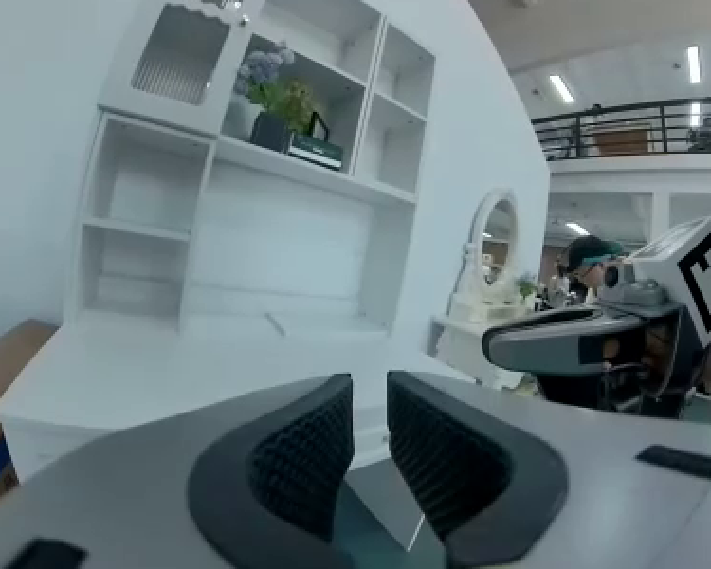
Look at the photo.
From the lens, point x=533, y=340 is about 16.4 centimeters away.
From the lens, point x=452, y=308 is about 162.9 centimeters away.
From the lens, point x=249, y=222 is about 94.1 centimeters away.
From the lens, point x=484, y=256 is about 174.7 centimeters away.
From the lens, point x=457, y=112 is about 138.8 centimeters away.
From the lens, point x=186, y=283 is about 66.8 centimeters away.
